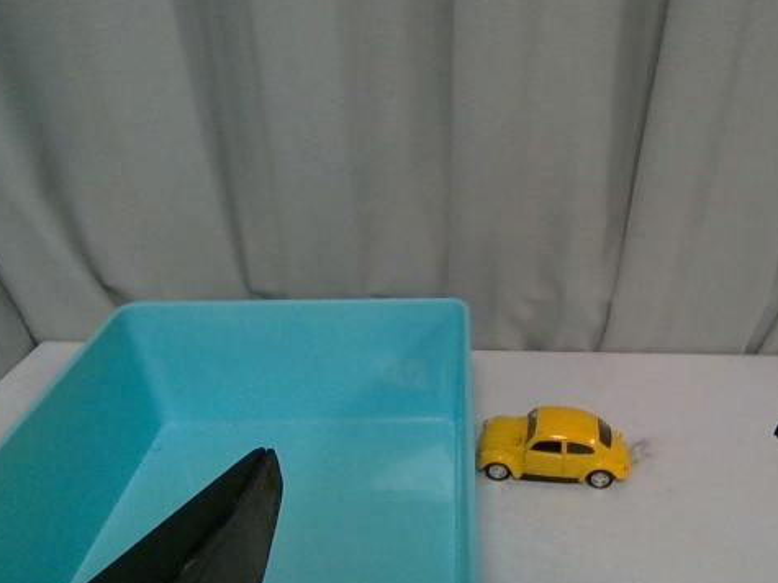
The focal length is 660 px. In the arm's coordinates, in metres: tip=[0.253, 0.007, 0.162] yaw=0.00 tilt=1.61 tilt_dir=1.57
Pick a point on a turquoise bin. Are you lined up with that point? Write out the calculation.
Turquoise bin: at (397, 544)
Going straight down, the gripper lands: below the picture
Gap right in the picture ≈ -0.050 m
Gap up in the picture ≈ 0.208 m
Picture right, in the arm's axes = (cos(yaw), sin(yaw)) = (cos(0.00), sin(0.00)) = (1.000, 0.000)
Picture up, in the arm's axes = (-sin(yaw), cos(yaw)) = (0.000, 1.000)
Move = gap right * picture right + gap up * picture up = -0.050 * (1.000, 0.000) + 0.208 * (0.000, 1.000) = (-0.050, 0.208) m
Target = tip + move = (0.253, 0.007) + (-0.050, 0.208) = (0.203, 0.215) m
Distance to move = sqrt((-0.050)^2 + 0.208^2) = 0.214 m
Lined up (within 0.02 m)? 0.214 >= 0.02, so no
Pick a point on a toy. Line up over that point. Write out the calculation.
Toy: at (552, 444)
Going straight down, the gripper lands: below the picture
Gap right in the picture ≈ 0.048 m
Gap up in the picture ≈ 0.263 m
Picture right, in the arm's axes = (cos(yaw), sin(yaw)) = (cos(0.00), sin(0.00)) = (1.000, 0.000)
Picture up, in the arm's axes = (-sin(yaw), cos(yaw)) = (0.000, 1.000)
Move = gap right * picture right + gap up * picture up = 0.048 * (1.000, 0.000) + 0.263 * (0.000, 1.000) = (0.048, 0.263) m
Target = tip + move = (0.253, 0.007) + (0.048, 0.263) = (0.301, 0.270) m
Distance to move = sqrt(0.048^2 + 0.263^2) = 0.267 m
Lined up before moving (within 0.02 m)? 0.267 >= 0.02, so no
